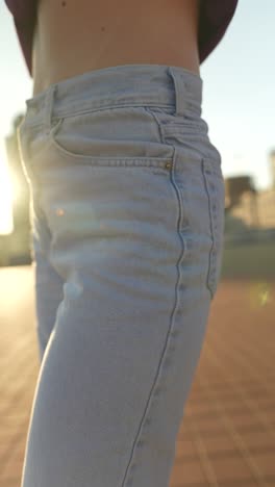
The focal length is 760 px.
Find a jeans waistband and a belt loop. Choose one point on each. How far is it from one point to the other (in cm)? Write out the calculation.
Jeans waistband: pixel (118, 92), depth ≈ 82.8 cm
Belt loop: pixel (178, 91), depth ≈ 84.5 cm
Offset in the image plane ≈ 6.7 cm
Depth offset = 84.5 - 82.8 = 1.7 cm
Distance = √(offset in the image plane² + depth offset²) = √(6.7² + 1.7²) = 6.9 cm
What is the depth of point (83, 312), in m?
0.765
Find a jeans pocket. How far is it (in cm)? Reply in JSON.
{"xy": [215, 221], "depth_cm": 83.9}
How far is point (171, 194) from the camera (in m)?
0.793
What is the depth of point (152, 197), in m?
0.787
